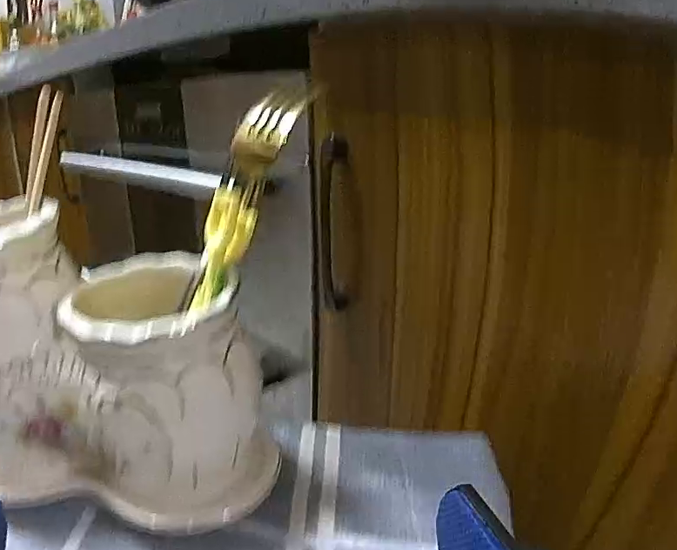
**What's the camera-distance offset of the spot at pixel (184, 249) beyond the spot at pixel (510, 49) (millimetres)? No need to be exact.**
354mm, approximately.

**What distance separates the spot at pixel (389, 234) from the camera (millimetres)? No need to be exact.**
About 419mm.

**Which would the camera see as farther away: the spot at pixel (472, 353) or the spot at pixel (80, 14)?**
Probably the spot at pixel (80, 14).

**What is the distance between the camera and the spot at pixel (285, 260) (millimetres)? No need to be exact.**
Close to 519mm.

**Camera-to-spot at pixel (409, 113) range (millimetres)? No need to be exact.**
Depth: 373mm.

